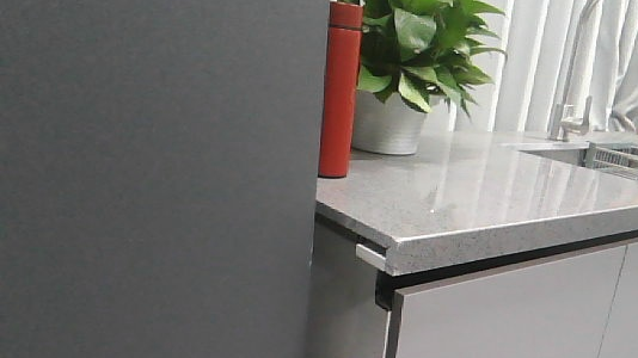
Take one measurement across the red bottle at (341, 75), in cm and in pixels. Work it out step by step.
Actual size ~ 23.0 cm
Edge pixels: (334, 176), (346, 4)
Apparent size = sqrt((346 - 334)**2 + (176 - 4)**2) = 172 px
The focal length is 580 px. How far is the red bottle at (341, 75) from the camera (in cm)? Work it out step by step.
Depth = focal length * actual size / apparent size = 580 * 23.0 / 172 = 77.6 cm
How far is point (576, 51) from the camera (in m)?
1.518
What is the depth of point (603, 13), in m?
1.756
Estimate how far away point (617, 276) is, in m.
0.957
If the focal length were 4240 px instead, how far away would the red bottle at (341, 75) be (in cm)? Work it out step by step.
Depth = focal length * actual size / apparent size = 4240 * 23.0 / 172 = 567.0 cm
